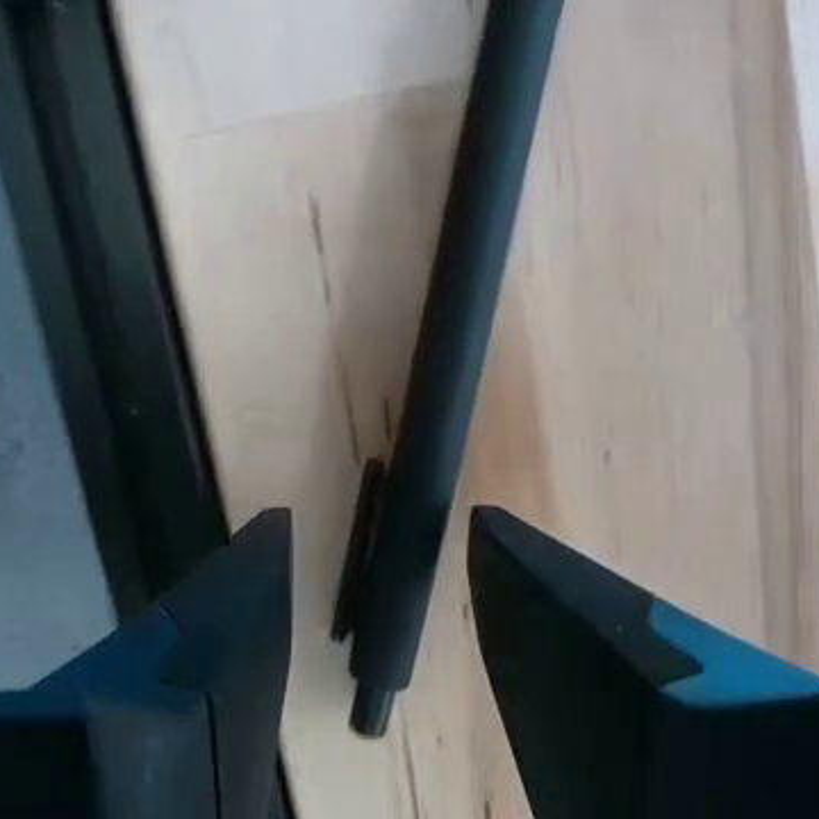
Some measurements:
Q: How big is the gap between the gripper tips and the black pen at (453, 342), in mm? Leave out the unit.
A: 30
